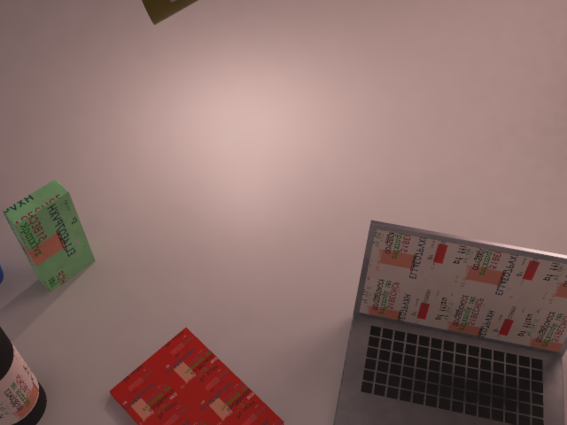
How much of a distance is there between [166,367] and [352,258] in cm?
36.0

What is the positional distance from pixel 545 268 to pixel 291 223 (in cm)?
44.2

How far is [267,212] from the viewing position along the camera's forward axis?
118.6 cm

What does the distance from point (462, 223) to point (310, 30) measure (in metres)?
0.61

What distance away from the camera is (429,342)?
101.8 centimetres

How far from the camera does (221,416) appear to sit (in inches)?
37.16

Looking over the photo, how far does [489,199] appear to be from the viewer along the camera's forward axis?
1211 millimetres

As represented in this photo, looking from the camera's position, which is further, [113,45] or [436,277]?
[113,45]

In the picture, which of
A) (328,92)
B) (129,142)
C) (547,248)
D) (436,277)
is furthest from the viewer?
(328,92)

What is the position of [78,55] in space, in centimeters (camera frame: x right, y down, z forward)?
(-45.2, -34.7, 144.9)

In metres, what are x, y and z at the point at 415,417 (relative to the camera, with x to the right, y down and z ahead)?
(0.191, 0.295, 0.946)

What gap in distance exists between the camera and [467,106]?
4.471ft

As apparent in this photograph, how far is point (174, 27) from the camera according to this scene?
1.51 metres

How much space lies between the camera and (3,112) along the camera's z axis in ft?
4.39

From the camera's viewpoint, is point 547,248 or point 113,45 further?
point 113,45

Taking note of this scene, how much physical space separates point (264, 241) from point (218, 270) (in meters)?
0.10

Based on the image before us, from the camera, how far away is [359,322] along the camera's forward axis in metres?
1.04
